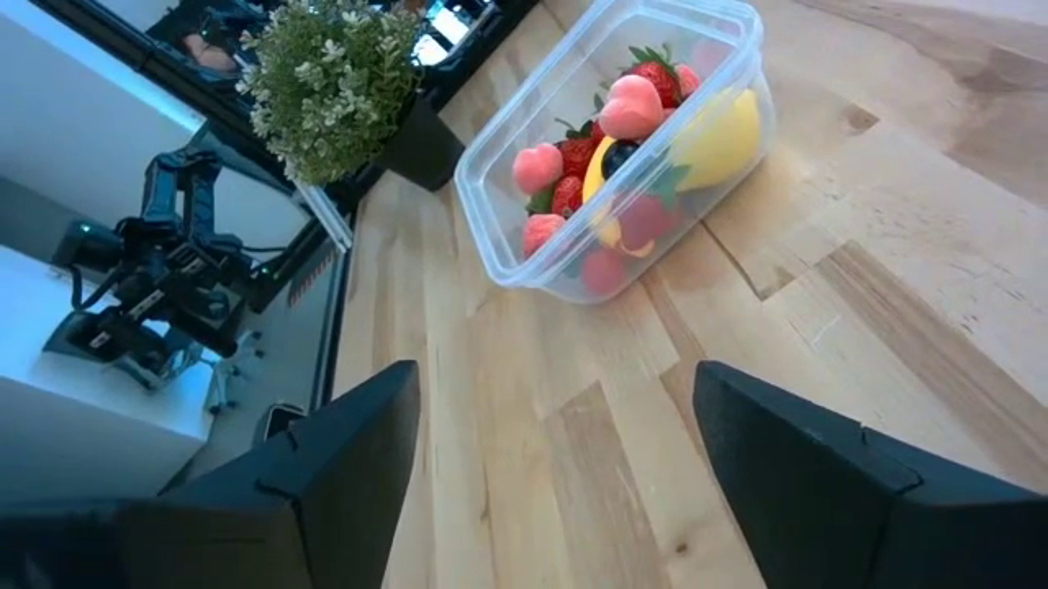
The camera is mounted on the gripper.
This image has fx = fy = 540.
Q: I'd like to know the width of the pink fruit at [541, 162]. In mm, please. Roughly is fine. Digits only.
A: 34
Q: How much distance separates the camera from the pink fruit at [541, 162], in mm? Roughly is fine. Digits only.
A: 347
